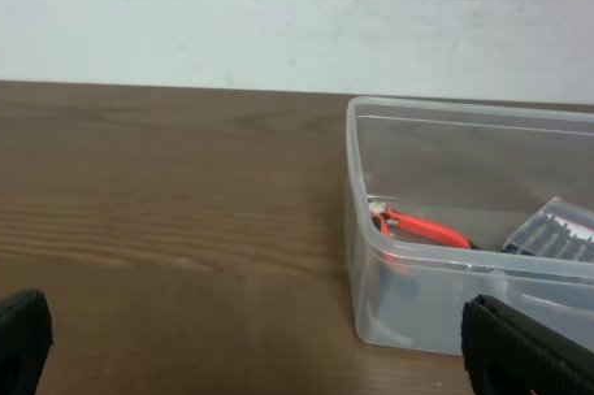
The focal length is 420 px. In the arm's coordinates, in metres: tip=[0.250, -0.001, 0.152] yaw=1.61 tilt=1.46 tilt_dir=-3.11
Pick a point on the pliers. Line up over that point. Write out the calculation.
Pliers: at (386, 217)
Where the gripper would land: below the picture
Gap right in the picture ≈ 0.117 m
Gap up in the picture ≈ 0.223 m
Picture right, in the arm's axes = (cos(yaw), sin(yaw)) = (cos(1.61), sin(1.61)) = (-0.039, 0.999)
Picture up, in the arm's axes = (-sin(yaw), cos(yaw)) = (-0.999, -0.039)
Move = gap right · picture right + gap up · picture up = 0.117 · (-0.039, 0.999) + 0.223 · (-0.999, -0.039) = (-0.227, 0.108) m
Goal = tip + move = (0.250, -0.001) + (-0.227, 0.108) = (0.023, 0.107) m
Distance to move = √((-0.227)² + 0.108²) = 0.251 m
Lined up before moving (within 0.02 m)? 0.251 ≥ 0.02, so no
